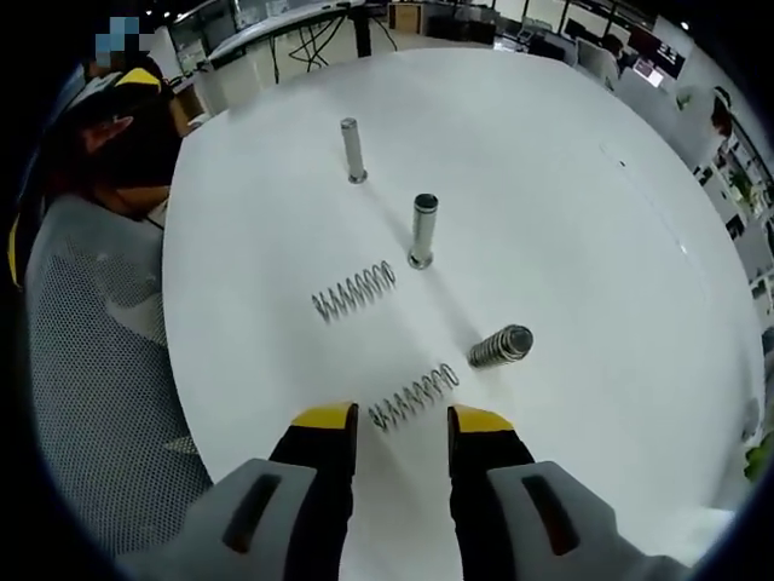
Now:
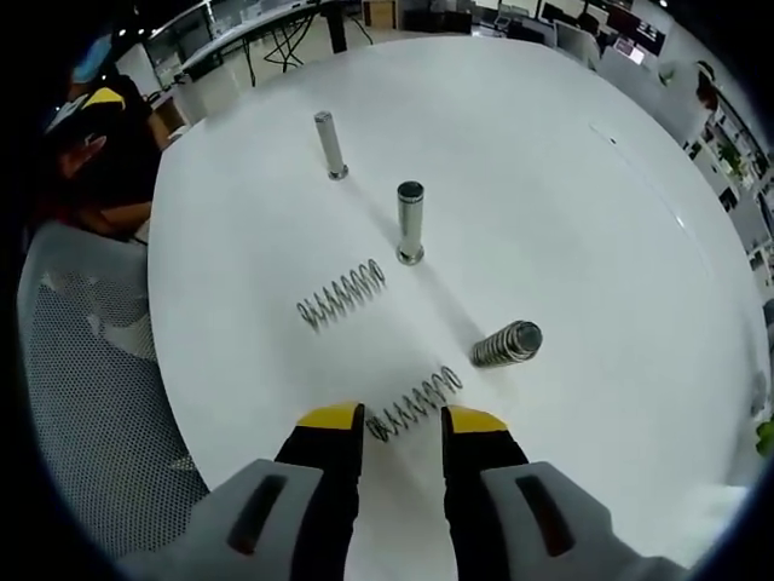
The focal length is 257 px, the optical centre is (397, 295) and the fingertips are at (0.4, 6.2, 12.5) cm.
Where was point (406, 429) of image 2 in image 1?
[404, 419]
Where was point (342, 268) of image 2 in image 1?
[356, 267]
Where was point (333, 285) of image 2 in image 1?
[347, 281]
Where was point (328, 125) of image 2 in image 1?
[352, 132]
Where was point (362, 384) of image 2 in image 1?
[365, 377]
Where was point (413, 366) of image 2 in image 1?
[414, 362]
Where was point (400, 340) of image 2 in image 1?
[404, 338]
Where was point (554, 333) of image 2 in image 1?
[548, 338]
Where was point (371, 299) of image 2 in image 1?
[381, 297]
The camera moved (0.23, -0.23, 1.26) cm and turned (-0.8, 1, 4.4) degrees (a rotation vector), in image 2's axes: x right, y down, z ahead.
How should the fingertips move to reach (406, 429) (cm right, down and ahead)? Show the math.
Match in image 1: (404, 419)
Lens distortion: too large to triangulate
Depth ~ 12.3 cm
Right of the camera ~ 0.5 cm
Down from the camera ~ 7.1 cm
From the fingertips = (right, down, depth) - fingertips = (0.5, 7.1, 12.3) - (0.4, 6.2, 12.5) = (0.1, 0.9, -0.2) cm
Is that point where the fingertips would close? yes
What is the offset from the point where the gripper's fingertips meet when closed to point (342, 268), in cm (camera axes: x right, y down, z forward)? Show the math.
Match in image 1: (356, 267)
Lens distortion: small
With the camera's turn undone = (356, 267) rotated by (0.8, -1, -4.4) degrees = (349, 267)
Shift in x = 349 - 342 = 7 px, too small to triangulate
Depth ~ 15.7 cm
Right of the camera = (x - centre x) * depth / focal length = (342 - 397) * 15.7 / 257 = -3.4 cm
Down from the camera = (y - centre y) * depth / focal length = (268 - 295) * 15.7 / 257 = -1.6 cm
From the fingertips = (right, down, depth) - fingertips = (-3.4, -1.6, 15.7) - (0.4, 6.2, 12.5) = (-3.8, -7.8, 3.2) cm
Is that point where the fingertips would close? no
